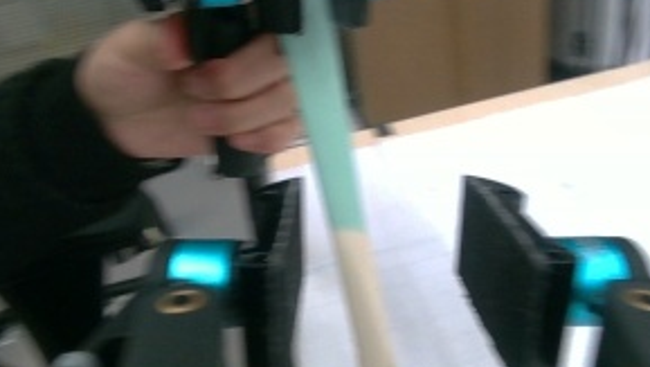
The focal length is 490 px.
Kindly provide the distance between the surface at (x=630, y=347) and the surface at (x=493, y=70). (in centimetres)
211.3

Could you estimate how far the surface at (x=268, y=154) is from the camera? (in centimetres)
23.9

From the surface at (x=585, y=115), how far is the surface at (x=552, y=118)? (in centimetres)
3.4

Which of the surface at (x=630, y=347) and the surface at (x=493, y=70) is at the front, depth-wise?
surface at (x=630, y=347)

Which one is closer up, the surface at (x=556, y=356) or the surface at (x=585, y=115)?
surface at (x=556, y=356)

Is the surface at (x=552, y=118) or is the surface at (x=181, y=178) the farther one from the camera?
surface at (x=181, y=178)

How far is the surface at (x=268, y=154) away from the surface at (x=181, y=178)? (in centimetres)
221.6

